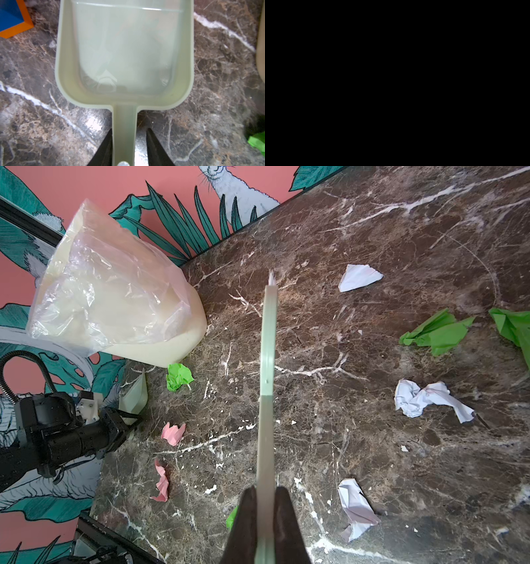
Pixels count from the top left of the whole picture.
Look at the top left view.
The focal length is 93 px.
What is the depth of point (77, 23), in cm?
9.9
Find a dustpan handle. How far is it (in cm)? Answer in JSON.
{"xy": [124, 117], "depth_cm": 8.0}
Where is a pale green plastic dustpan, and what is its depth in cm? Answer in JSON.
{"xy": [61, 50], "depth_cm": 8.5}
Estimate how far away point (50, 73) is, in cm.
10.1
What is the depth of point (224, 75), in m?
0.109
